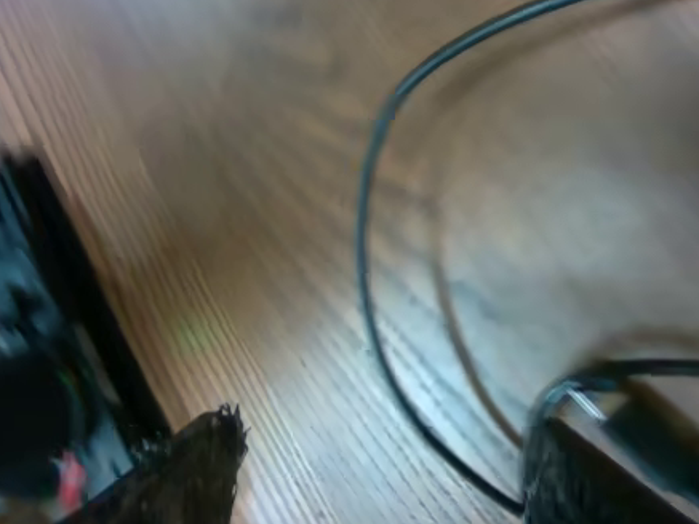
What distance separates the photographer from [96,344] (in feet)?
0.992

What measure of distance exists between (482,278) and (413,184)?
4.3 cm

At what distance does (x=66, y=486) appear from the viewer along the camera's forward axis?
320mm

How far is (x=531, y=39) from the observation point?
0.159 meters

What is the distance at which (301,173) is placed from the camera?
222 mm

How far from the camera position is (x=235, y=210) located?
249 mm

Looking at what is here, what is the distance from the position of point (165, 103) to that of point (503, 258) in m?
0.190

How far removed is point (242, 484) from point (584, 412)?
182 mm

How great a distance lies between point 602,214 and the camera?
6.06 inches

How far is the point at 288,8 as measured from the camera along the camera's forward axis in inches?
8.45

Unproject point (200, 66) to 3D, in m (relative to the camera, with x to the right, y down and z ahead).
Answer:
(-0.070, -0.093, 0.250)

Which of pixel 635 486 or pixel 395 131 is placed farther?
pixel 395 131

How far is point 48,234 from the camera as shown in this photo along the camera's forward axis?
1.075 feet

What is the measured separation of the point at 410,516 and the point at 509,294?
0.344 ft

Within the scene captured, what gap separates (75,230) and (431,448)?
0.258 metres

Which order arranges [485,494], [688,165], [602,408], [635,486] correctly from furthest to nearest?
[485,494] > [602,408] > [688,165] > [635,486]

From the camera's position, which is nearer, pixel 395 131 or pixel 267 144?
pixel 395 131

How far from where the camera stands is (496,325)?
179 millimetres

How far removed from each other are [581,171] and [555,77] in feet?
0.101

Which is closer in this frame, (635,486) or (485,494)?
(635,486)

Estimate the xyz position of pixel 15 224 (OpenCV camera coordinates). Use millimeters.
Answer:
(-202, -23, 329)

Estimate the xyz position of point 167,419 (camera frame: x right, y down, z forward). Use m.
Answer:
(-0.102, 0.089, 0.303)

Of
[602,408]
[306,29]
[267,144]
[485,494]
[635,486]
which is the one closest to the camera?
[635,486]
